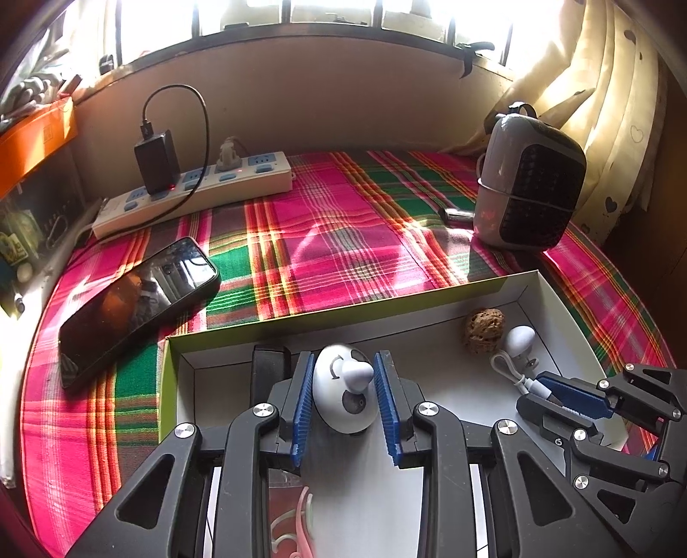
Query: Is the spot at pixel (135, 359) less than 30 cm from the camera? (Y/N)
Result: Y
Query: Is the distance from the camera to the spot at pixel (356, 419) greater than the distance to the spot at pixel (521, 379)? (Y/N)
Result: N
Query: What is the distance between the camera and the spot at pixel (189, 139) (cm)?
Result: 30.9 cm
